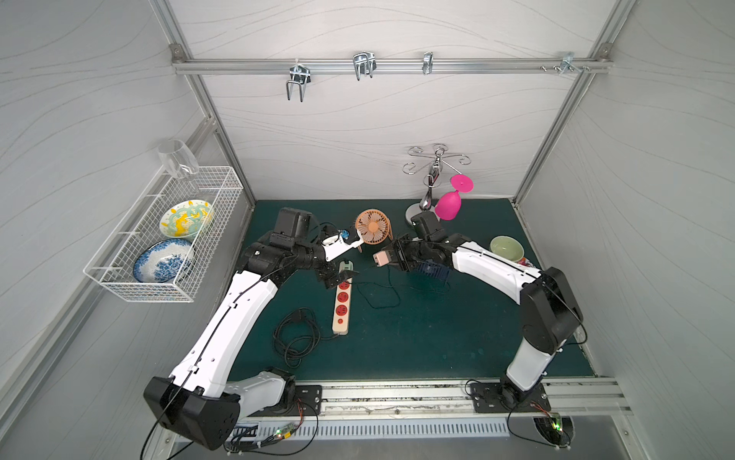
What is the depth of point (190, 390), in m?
0.378
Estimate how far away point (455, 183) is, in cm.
92.3
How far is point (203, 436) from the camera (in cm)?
37.7
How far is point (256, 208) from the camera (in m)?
1.243
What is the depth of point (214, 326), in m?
0.428
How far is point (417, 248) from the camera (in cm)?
75.8
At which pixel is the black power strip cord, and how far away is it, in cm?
(306, 335), 84.0 cm
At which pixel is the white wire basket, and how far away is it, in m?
(165, 247), 0.641 m
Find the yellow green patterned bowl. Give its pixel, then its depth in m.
(187, 219), 0.725 m
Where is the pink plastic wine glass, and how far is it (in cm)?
(448, 206), 99.9 cm
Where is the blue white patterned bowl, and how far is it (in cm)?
(164, 260), 64.5 cm
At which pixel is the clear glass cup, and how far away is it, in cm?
(173, 153), 64.7 cm
